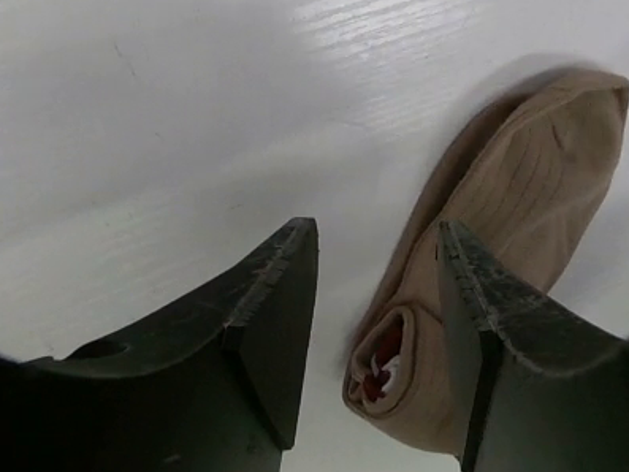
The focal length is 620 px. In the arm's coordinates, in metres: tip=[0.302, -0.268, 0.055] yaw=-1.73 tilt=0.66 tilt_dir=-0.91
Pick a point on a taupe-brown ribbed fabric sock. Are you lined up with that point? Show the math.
Taupe-brown ribbed fabric sock: pixel (525, 176)
Where the gripper would land if lowered vertically: (310, 161)
Gap right in the picture ≈ 0.074 m
Gap up in the picture ≈ -0.017 m
Picture right, in the arm's axes = (cos(yaw), sin(yaw)) = (cos(-1.73), sin(-1.73)) = (-0.159, -0.987)
Picture up, in the arm's axes = (-sin(yaw), cos(yaw)) = (0.987, -0.159)
Move = gap right × picture right + gap up × picture up = 0.074 × (-0.159, -0.987) + (-0.017) × (0.987, -0.159) = (-0.029, -0.070) m
Target = tip + move = (0.302, -0.268) + (-0.029, -0.070) = (0.273, -0.338) m
Length of the move = √((-0.029)² + (-0.070)²) = 0.076 m
Lined up (within 0.02 m)? 0.076 ≥ 0.02, so no
